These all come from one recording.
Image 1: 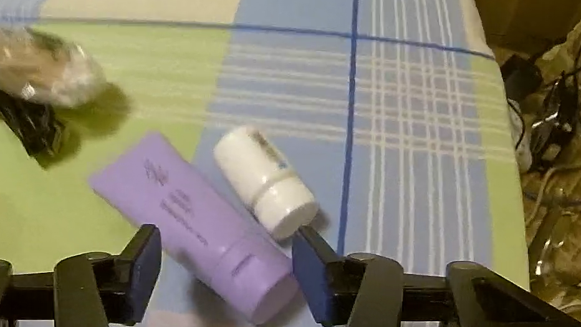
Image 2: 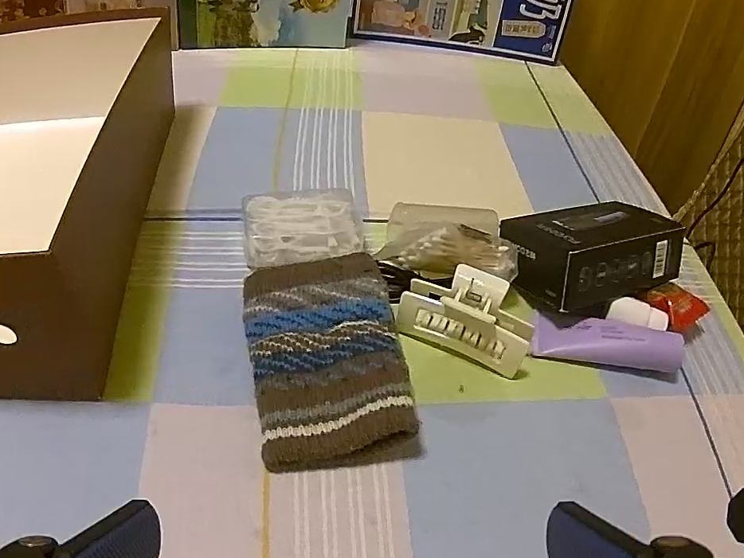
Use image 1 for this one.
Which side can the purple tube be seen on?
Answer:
left
